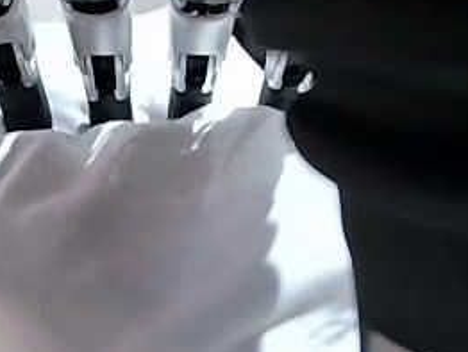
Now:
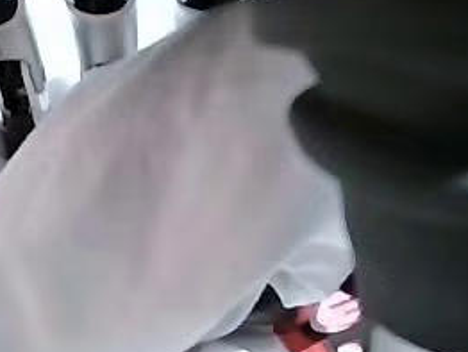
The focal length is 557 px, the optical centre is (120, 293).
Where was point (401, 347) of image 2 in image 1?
on the gripper
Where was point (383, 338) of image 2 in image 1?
on the gripper
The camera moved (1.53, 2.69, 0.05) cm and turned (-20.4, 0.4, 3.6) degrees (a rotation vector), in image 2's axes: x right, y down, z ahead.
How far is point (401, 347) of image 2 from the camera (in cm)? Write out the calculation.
Match in image 1: it moves with the camera, so can't triangulate
Depth ~ 6.6 cm
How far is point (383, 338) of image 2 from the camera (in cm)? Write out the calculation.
Match in image 1: it moves with the camera, so can't triangulate
Depth ~ 6.7 cm
